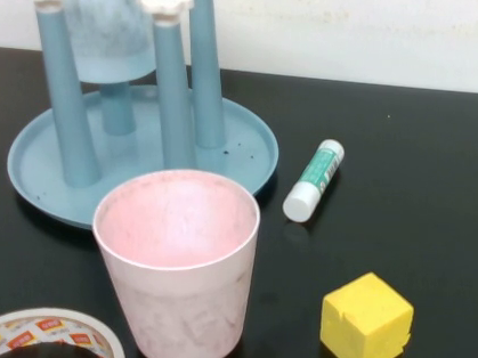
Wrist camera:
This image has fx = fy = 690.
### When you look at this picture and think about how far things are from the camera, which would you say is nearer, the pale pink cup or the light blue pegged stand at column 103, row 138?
The pale pink cup.

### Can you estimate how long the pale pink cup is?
~10 cm.

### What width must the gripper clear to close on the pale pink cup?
~7 cm.

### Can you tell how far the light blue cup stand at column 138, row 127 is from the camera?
~51 cm.

